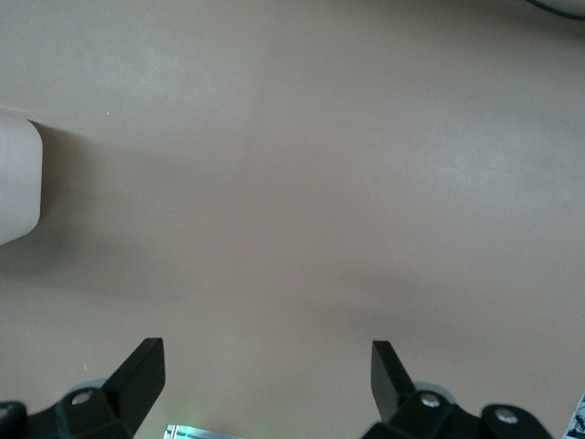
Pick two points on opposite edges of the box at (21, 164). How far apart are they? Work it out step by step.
Actual span ≈ 17.9 cm
Opposite edges: (21, 117), (21, 236)
Apparent span = 236 − 117 = 119 px
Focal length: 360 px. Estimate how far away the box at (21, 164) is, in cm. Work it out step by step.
Depth = focal length × actual span / apparent span = 360 × 17.9 / 119 = 54.2 cm
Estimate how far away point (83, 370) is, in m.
0.639
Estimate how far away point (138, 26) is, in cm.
53.9
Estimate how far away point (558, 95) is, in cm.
58.4
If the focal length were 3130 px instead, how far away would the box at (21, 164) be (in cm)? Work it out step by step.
Depth = focal length × actual span / apparent span = 3130 × 17.9 / 119 = 470.8 cm
